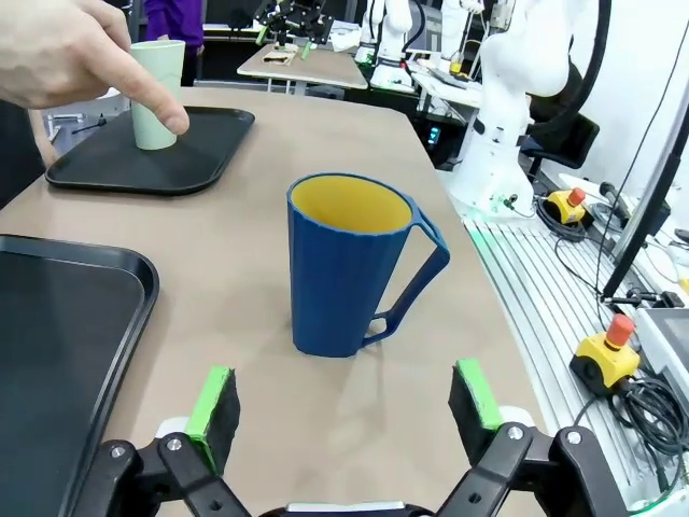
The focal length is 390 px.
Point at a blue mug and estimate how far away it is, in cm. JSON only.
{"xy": [348, 242], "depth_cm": 20.5}
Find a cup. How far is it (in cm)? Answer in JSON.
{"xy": [162, 56], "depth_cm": 43.4}
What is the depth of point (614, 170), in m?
2.267
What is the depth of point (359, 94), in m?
1.726
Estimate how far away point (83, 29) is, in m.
0.159
